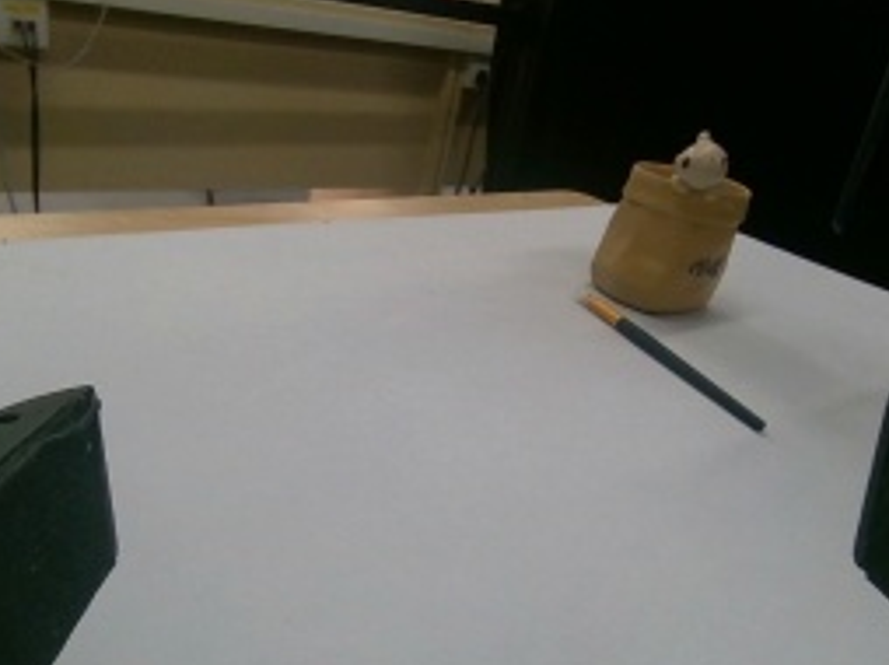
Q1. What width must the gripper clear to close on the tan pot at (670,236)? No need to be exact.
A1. 0.07 m.

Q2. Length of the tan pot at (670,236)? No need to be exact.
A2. 0.10 m.

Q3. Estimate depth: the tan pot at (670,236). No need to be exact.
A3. 0.44 m.

